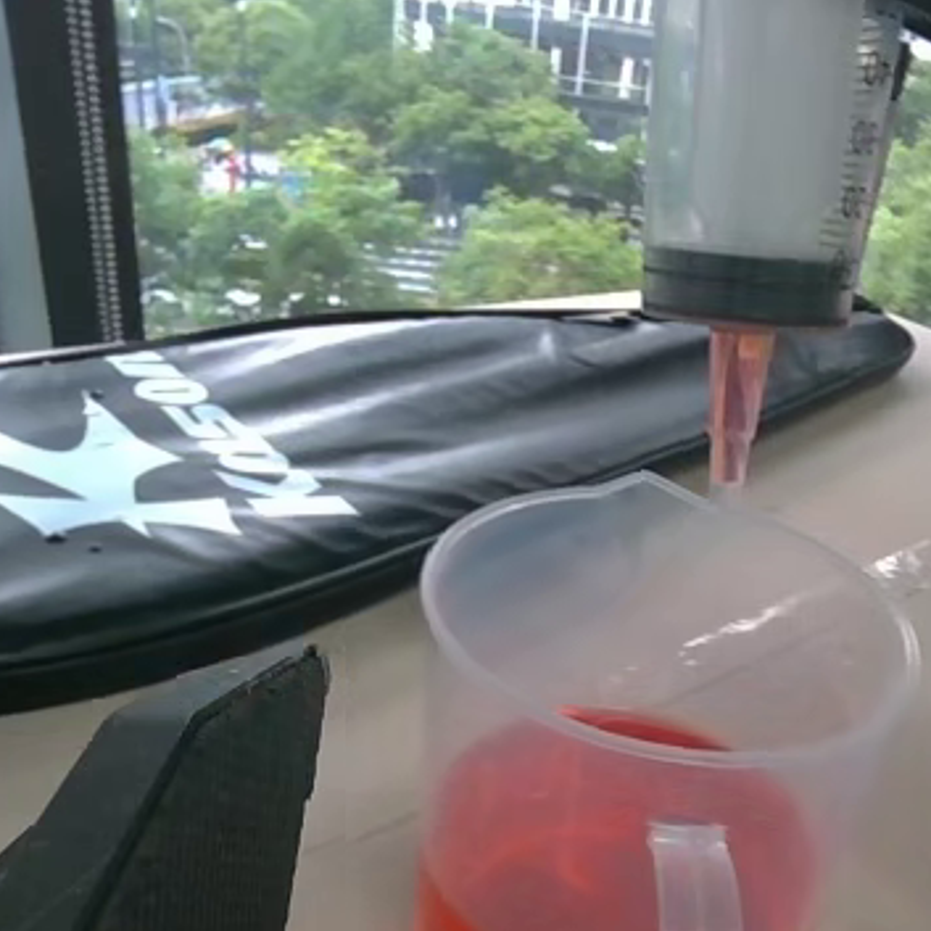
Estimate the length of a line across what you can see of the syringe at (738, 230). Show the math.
Actual size ≈ 4.7 cm
Edges: (647, 226), (863, 237)
Size in pixels = √((863 - 647)² + (237 - 226)²) = 216 px
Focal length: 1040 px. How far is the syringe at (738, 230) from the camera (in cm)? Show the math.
Distance from the camera = focal length · actual size / size in pixels = 1040 · 4.7 / 216 = 22.6 cm
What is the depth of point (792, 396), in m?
0.530
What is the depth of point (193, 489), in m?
0.335
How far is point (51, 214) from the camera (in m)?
0.697
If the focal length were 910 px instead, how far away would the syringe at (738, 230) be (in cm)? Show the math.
Distance from the camera = focal length · actual size / size in pixels = 910 · 4.7 / 216 = 19.8 cm
